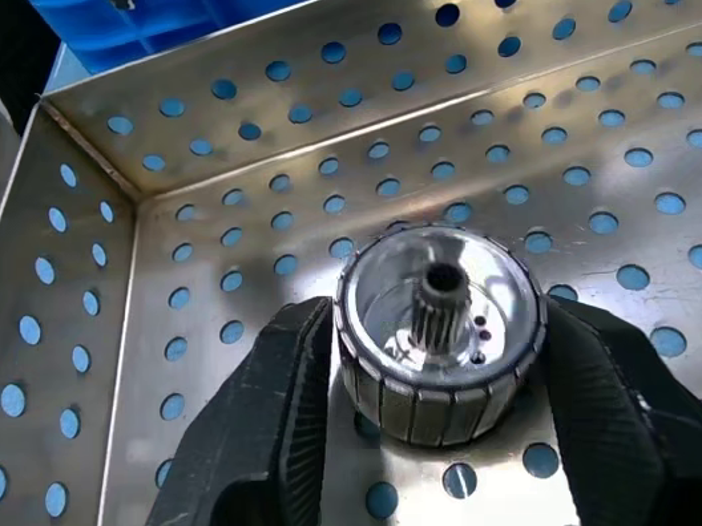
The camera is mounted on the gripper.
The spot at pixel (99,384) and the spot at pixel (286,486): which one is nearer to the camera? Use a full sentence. For the spot at pixel (99,384) versus the spot at pixel (286,486), closer to the camera is the spot at pixel (286,486).
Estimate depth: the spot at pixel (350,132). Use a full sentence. From the viewpoint of this photo, the spot at pixel (350,132) is 14.9 cm away.
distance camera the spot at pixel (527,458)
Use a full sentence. Relative to the camera, the spot at pixel (527,458) sits at a depth of 9.3 cm.
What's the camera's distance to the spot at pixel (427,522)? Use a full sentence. The photo places the spot at pixel (427,522) at a depth of 9.1 cm.
